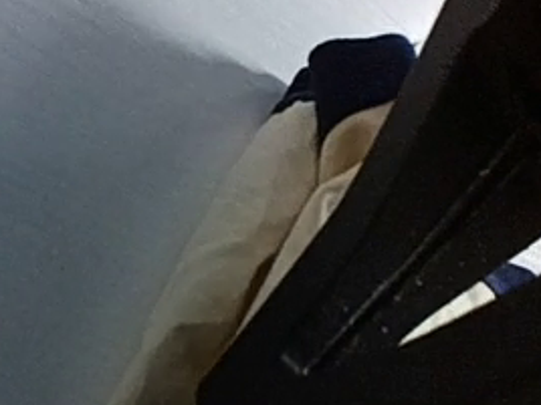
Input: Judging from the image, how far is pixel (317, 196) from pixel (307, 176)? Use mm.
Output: Just about 6 mm.
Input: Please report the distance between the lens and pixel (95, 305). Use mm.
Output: Roughly 101 mm from the viewpoint.
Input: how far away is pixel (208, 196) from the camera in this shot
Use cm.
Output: Pixel (208, 196) sits about 12.3 cm away.
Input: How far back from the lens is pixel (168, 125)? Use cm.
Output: About 11.9 cm from the camera.
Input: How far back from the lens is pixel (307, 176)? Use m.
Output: I'd say 0.124 m.
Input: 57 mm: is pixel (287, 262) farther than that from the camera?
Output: Yes
